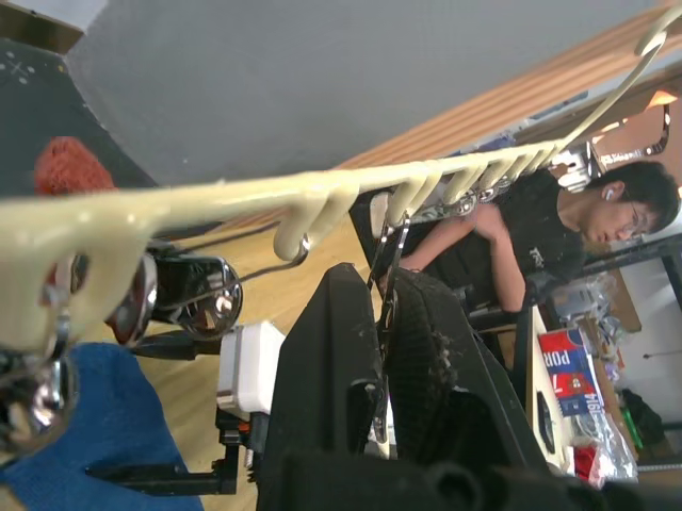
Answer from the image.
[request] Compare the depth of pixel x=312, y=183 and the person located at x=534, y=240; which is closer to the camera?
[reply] pixel x=312, y=183
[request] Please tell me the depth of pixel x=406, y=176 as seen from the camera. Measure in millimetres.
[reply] 91 millimetres
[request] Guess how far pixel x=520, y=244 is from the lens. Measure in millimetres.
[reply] 1121 millimetres
